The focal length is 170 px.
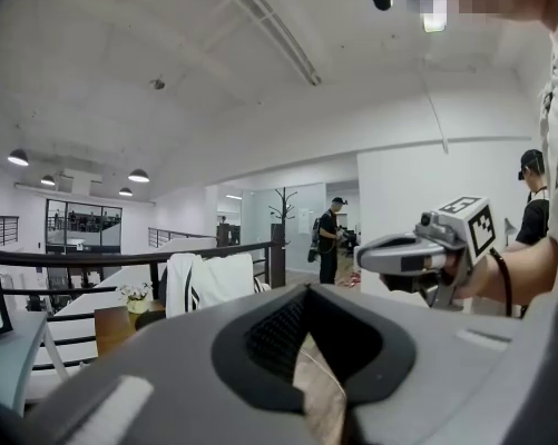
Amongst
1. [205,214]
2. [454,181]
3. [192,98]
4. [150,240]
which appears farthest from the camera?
[150,240]

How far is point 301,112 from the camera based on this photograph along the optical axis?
226.9cm

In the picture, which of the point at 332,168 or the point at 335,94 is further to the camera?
the point at 332,168

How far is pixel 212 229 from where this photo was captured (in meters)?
4.236

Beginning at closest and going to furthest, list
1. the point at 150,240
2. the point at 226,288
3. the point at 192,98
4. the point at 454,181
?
the point at 226,288 < the point at 454,181 < the point at 192,98 < the point at 150,240

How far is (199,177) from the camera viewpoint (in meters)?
3.825

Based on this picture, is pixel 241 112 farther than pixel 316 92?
Yes

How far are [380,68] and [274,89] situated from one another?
1835 mm

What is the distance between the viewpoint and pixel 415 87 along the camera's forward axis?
129.1 centimetres

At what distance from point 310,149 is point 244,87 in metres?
1.772

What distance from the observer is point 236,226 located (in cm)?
537.7

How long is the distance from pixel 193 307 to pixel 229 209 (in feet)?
16.991

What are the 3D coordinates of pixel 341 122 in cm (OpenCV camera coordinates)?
(81.7, -134.2, 191.6)

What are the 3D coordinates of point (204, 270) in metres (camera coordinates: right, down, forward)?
(-0.213, 0.139, 0.464)

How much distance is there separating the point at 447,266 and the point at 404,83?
261.8 centimetres

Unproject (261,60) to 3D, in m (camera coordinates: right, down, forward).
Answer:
(-0.351, -2.410, 1.878)

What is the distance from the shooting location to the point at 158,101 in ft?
8.645

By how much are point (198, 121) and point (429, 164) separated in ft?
15.157

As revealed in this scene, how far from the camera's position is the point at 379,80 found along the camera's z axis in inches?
61.54

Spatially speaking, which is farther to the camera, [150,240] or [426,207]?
[150,240]

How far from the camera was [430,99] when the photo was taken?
120.8 centimetres

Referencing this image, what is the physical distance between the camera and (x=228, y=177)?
126.39 inches

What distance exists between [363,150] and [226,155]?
2.637m
